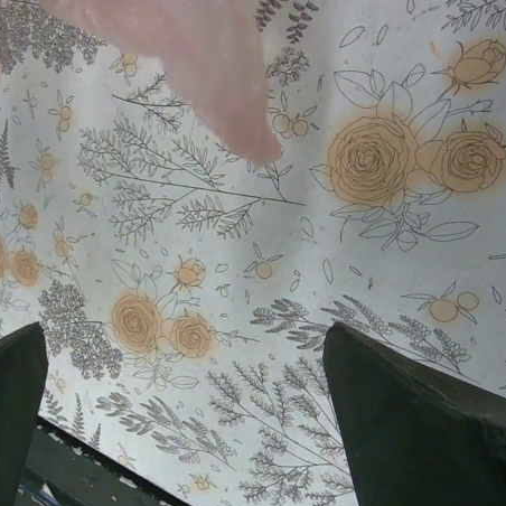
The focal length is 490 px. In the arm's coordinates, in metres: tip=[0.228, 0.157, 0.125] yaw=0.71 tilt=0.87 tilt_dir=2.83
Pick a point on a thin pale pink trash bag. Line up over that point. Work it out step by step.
Thin pale pink trash bag: pixel (197, 34)
Spot straight below the gripper: (309, 275)
Offset right in the picture ~ -0.065 m
Offset up in the picture ~ 0.128 m
Picture right, in the arm's axes = (cos(yaw), sin(yaw)) = (cos(0.71), sin(0.71)) = (0.758, 0.652)
Picture up, in the arm's axes = (-sin(yaw), cos(yaw)) = (-0.652, 0.758)
Move = offset right * picture right + offset up * picture up = -0.065 * (0.758, 0.652) + 0.128 * (-0.652, 0.758) = (-0.133, 0.055) m
Target = tip + move = (0.228, 0.157) + (-0.133, 0.055) = (0.095, 0.212) m
Length of the move = sqrt((-0.133)**2 + 0.055**2) = 0.144 m
Already lined up (within 0.02 m)? 0.144 >= 0.02, so no
